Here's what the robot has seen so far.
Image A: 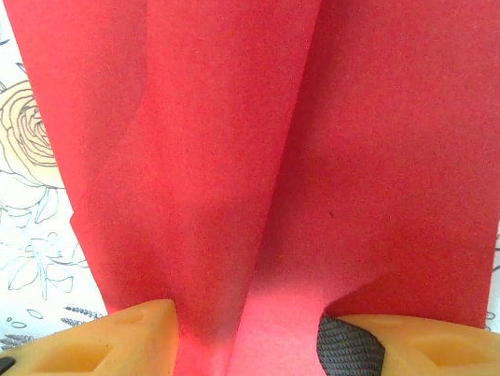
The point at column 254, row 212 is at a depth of 71 millimeters.
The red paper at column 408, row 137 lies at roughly 58 millimeters from the camera.
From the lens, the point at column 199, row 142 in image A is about 66 millimeters away.
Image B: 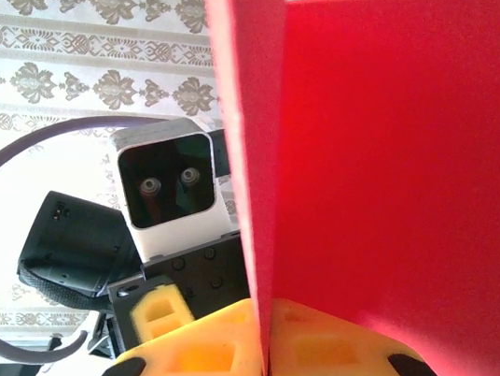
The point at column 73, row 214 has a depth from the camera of 230 millimeters.
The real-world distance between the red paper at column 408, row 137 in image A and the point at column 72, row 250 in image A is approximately 78 millimeters.
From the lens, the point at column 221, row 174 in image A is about 68 millimeters away.
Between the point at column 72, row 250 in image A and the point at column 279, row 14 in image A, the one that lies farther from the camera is the point at column 72, row 250 in image A.
